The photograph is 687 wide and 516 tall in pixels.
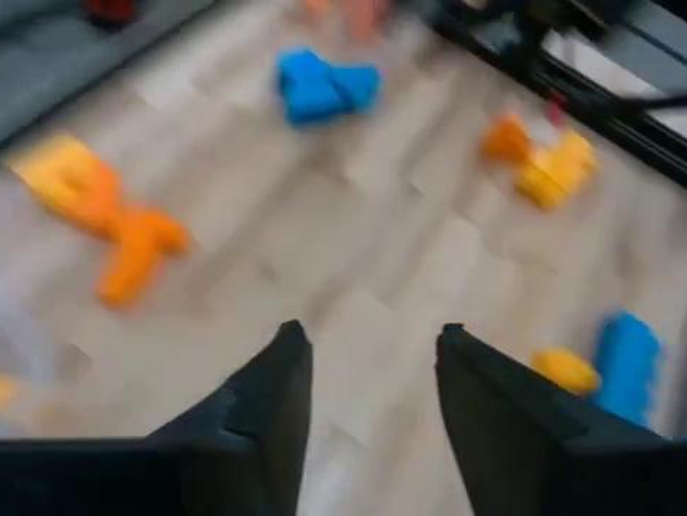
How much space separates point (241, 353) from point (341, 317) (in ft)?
0.343

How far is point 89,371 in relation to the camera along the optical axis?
0.390m

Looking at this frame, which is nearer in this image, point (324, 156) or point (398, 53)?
point (324, 156)

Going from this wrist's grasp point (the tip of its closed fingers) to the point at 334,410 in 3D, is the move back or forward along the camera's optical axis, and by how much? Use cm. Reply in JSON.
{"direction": "forward", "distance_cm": 31.5}

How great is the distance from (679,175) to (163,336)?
72.1 centimetres

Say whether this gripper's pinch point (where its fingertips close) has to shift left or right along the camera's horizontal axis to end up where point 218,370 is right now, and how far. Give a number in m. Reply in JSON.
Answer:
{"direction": "left", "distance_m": 0.121}

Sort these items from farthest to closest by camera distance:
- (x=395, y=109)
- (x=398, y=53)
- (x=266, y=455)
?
(x=398, y=53)
(x=395, y=109)
(x=266, y=455)

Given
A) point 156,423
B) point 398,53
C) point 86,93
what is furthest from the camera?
point 398,53

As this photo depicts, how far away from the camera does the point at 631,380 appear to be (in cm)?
47.8

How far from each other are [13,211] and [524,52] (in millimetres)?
673

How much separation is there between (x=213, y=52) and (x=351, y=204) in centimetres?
27.0

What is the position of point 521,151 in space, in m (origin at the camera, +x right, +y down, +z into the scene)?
(0.227, -0.136, 0.596)

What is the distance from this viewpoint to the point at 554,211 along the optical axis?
59.7 cm

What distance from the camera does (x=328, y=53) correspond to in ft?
2.073

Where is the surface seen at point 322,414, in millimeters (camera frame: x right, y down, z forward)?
(-19, 143, 420)

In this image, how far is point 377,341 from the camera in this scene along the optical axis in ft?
1.521

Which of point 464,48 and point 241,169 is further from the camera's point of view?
point 464,48

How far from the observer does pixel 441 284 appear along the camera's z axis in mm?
510

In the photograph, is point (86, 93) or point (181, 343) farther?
point (86, 93)

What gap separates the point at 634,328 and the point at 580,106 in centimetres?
34.3

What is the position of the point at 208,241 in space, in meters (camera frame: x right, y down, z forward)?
(-0.138, -0.017, 0.469)

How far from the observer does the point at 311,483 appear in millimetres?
392

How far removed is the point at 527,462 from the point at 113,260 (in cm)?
41.3

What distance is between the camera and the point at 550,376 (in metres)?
0.462

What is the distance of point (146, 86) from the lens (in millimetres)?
537

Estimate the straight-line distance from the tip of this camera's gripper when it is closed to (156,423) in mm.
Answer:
343

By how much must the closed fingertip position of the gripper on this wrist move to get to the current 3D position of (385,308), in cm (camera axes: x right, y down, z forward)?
(3.6, 3.3, 37.2)
